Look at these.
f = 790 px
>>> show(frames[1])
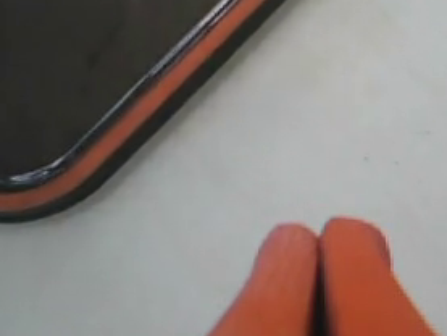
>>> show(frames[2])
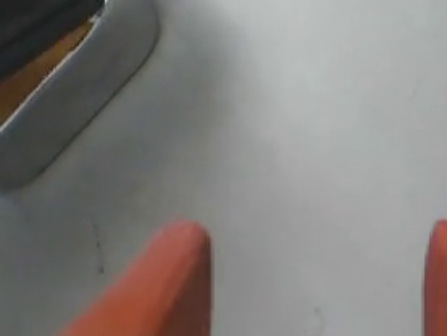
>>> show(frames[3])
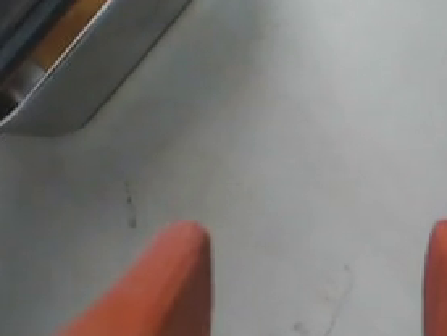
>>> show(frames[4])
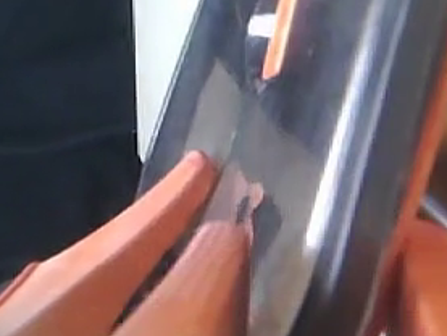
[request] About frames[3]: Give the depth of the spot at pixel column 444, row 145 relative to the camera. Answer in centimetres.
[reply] 32.8cm
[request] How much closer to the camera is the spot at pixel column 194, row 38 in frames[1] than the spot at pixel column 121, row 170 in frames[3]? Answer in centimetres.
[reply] 13.1cm
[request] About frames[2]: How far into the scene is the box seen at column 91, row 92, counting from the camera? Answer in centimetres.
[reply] 39.2cm
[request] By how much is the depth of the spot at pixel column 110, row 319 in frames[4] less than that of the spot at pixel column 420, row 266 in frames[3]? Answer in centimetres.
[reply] 14.3cm
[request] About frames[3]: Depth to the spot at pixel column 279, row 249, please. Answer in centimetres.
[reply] 35.6cm
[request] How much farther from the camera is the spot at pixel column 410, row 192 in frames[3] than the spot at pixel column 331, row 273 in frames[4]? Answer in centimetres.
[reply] 23.0cm
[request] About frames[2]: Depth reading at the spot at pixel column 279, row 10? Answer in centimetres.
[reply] 38.0cm
